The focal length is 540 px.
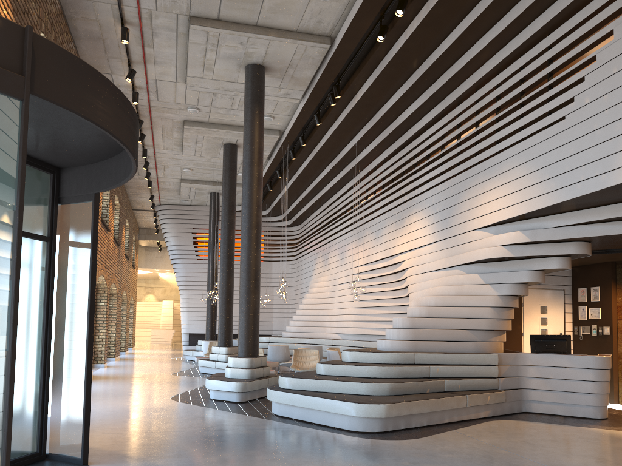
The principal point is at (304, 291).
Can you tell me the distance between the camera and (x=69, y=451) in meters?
4.86

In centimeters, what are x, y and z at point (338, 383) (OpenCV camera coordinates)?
(45, 125, 718)

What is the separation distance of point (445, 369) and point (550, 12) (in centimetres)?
491

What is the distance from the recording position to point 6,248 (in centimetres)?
264

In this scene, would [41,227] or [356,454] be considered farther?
[356,454]

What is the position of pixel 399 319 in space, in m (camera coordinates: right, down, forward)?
(1.51, 0.45, 8.49)

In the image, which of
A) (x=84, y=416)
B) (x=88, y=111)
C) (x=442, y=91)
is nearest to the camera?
(x=88, y=111)

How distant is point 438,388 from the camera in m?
7.49

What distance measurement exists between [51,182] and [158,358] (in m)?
15.4

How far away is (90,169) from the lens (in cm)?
492

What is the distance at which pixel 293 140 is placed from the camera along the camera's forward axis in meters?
13.5

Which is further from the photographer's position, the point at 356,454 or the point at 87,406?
the point at 356,454

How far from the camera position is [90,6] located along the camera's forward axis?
8.28 meters

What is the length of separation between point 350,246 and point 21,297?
10.9m

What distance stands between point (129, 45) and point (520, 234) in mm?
7297

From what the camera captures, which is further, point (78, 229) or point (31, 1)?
point (31, 1)

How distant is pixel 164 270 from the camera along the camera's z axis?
114ft

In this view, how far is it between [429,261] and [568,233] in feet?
10.3

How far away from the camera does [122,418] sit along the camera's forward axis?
23.2 feet

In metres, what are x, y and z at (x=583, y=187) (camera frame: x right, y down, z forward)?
(3.31, -1.23, 6.36)

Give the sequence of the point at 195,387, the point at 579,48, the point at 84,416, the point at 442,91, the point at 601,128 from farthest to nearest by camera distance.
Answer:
the point at 195,387, the point at 442,91, the point at 579,48, the point at 601,128, the point at 84,416

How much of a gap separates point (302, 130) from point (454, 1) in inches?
242

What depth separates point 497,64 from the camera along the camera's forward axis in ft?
26.3
